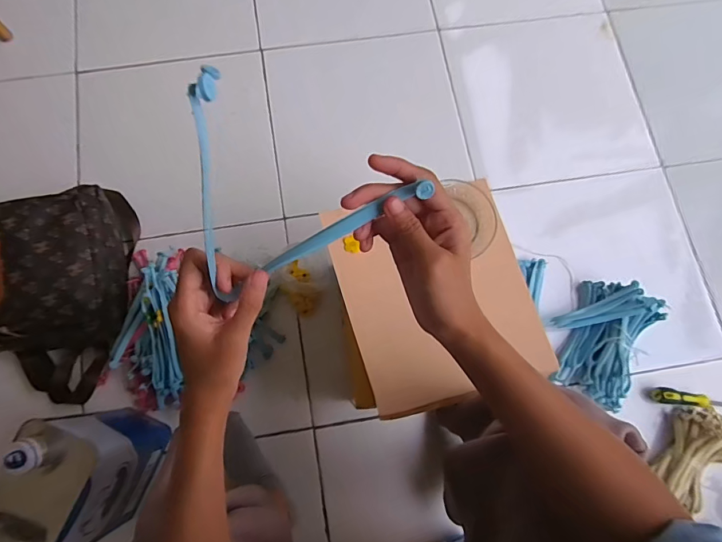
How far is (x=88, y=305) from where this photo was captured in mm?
652

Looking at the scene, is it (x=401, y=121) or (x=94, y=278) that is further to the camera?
(x=401, y=121)

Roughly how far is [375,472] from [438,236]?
0.56 meters

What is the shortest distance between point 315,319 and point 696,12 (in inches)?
49.85

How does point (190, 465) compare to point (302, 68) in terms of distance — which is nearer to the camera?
point (190, 465)

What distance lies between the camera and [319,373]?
75.6 cm

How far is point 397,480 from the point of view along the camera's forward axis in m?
0.71

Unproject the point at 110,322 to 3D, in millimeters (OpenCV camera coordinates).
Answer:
(-415, 85, 678)

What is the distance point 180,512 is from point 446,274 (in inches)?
9.89

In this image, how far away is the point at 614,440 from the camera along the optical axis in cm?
29.7

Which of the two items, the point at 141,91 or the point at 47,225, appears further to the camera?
the point at 141,91

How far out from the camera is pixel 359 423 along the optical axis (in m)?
0.73

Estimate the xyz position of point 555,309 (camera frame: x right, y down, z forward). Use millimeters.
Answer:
(360, 72, 801)

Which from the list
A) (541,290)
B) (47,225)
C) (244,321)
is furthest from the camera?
(541,290)

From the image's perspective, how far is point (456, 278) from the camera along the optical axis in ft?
0.95

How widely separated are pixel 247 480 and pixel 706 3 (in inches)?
59.74

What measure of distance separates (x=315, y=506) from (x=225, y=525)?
1.464 feet

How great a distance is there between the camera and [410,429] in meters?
0.72

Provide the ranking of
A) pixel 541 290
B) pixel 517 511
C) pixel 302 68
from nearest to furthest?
pixel 517 511 < pixel 541 290 < pixel 302 68

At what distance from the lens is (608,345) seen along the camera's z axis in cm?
75.4

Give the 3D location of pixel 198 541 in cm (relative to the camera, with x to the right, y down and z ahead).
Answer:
(-11.3, 18.8, 28.4)

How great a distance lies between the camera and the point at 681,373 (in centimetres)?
86.0

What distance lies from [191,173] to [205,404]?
704mm
